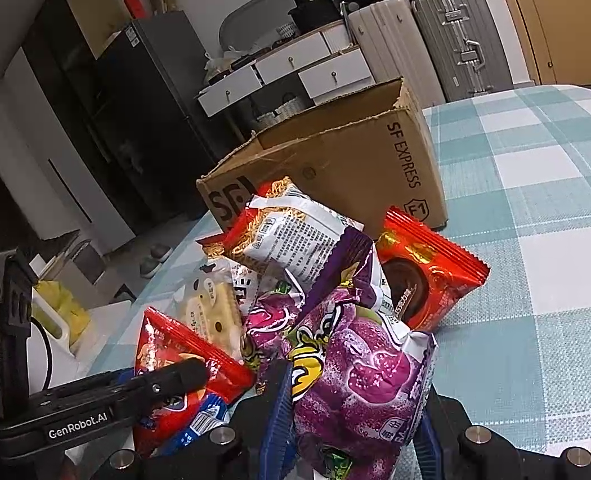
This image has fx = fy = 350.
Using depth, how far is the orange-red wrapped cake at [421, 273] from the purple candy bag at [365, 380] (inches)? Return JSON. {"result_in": 3.0}
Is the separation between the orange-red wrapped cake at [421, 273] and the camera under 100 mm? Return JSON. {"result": false}
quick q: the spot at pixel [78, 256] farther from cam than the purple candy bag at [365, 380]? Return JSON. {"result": true}
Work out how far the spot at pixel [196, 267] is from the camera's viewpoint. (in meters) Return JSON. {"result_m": 0.478}
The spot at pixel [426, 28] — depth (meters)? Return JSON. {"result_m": 1.341}
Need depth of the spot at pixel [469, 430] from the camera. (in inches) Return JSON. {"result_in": 2.7}
